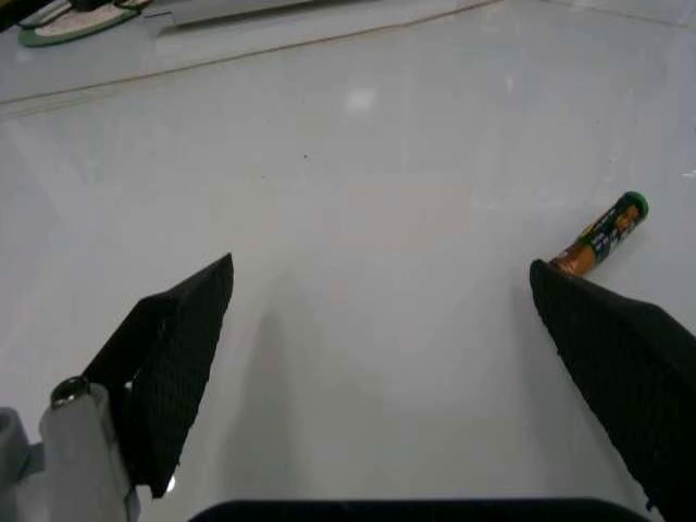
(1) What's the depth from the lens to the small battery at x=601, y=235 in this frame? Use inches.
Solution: 4.5 in
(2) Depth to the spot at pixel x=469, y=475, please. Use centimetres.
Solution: 8.8 cm
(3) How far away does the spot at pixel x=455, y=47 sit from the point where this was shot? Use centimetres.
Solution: 22.4 cm
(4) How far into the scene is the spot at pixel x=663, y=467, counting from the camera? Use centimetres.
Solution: 7.2 cm
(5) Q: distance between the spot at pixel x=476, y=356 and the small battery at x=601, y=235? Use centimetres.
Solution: 5.3 cm
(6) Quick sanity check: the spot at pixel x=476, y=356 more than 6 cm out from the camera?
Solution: yes
